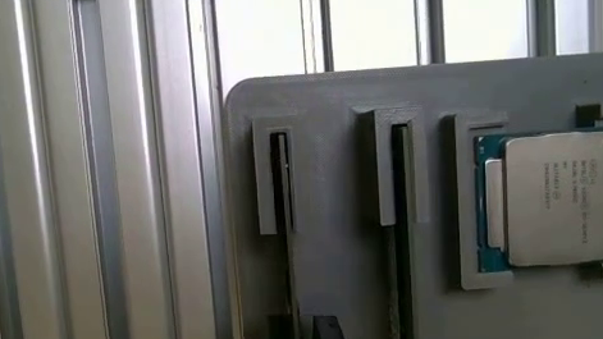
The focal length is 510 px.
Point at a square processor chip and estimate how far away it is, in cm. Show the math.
Location: (554, 192)
Endpoints: (553, 133), (563, 264)
Size in the image = sqrt((563 - 553)^2 + (264 - 133)^2) = 131 px
Actual size: about 4.3 cm
Distance from the camera = focal length * actual size / size in the image = 510 * 4.3 / 131 = 16.7 cm
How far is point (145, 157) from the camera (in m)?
0.18
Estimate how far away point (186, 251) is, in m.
0.18
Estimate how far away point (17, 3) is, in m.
0.18
